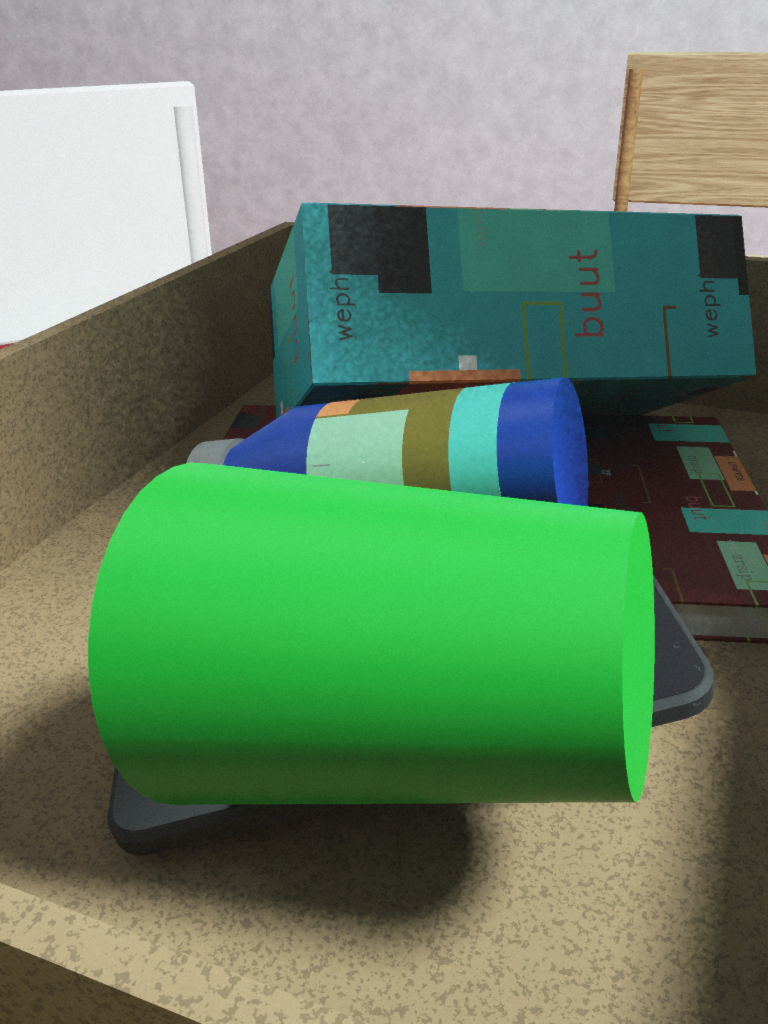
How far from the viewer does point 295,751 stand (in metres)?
0.165

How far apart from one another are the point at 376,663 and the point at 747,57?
1.998m

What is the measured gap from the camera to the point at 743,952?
19.3 centimetres

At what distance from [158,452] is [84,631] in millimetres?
129

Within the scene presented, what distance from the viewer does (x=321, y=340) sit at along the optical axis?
30.2 cm

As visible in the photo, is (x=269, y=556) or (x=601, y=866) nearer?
(x=269, y=556)

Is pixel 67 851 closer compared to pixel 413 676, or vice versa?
pixel 413 676

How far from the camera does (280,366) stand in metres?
0.373

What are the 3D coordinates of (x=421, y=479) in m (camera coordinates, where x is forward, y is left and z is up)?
(0.252, -0.010, 0.009)

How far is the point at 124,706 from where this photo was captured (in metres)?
0.170

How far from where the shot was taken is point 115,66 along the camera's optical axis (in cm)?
362.6

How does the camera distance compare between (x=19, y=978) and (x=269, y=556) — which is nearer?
(x=19, y=978)

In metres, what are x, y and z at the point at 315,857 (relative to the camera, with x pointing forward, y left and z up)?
(0.216, 0.016, -0.082)

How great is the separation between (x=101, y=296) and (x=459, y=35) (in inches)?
94.72

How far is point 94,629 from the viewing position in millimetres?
171

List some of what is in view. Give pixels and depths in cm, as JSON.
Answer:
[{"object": "cup", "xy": [371, 644], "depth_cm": 15.7}]

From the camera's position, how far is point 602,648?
0.147 metres

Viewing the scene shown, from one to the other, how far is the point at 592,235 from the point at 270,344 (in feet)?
0.684
